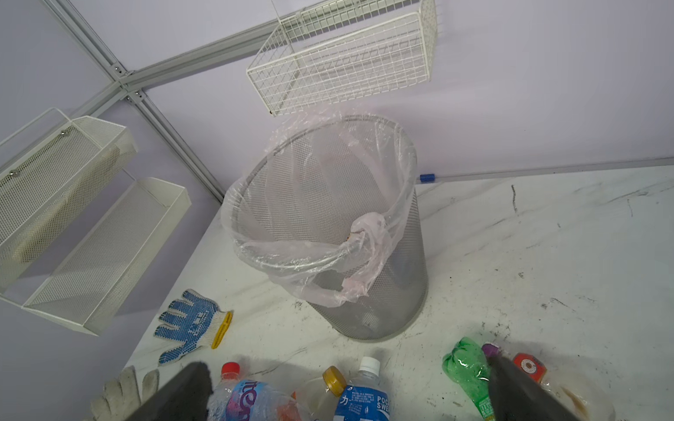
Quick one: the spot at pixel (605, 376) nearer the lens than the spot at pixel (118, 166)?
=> yes
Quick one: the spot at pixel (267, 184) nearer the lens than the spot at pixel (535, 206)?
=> yes
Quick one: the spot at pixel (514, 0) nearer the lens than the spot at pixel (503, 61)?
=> yes
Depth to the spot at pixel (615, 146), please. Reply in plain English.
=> Its depth is about 54.9 cm.
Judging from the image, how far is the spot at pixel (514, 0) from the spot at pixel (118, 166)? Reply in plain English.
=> Somewhere around 77.5 cm.
